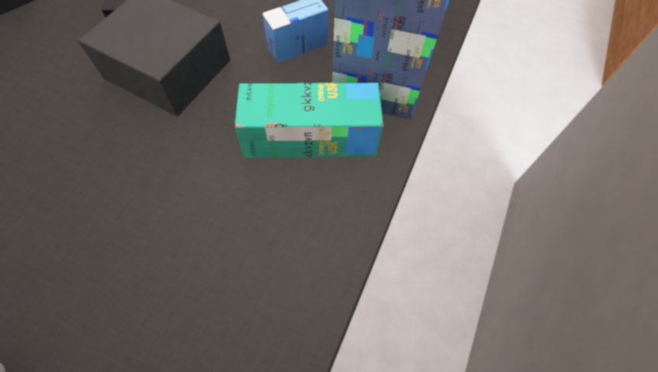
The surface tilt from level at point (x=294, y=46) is 90 degrees.
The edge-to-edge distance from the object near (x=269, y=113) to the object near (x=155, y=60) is 5.1 cm.
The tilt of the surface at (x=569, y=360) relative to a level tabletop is 90 degrees.
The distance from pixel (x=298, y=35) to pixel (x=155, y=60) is 12.1 cm.
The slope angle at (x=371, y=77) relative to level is 90 degrees.
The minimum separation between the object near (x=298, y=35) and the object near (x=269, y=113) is 6.1 cm.
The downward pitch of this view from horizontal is 62 degrees.
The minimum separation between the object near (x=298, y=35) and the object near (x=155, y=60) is 3.7 cm.
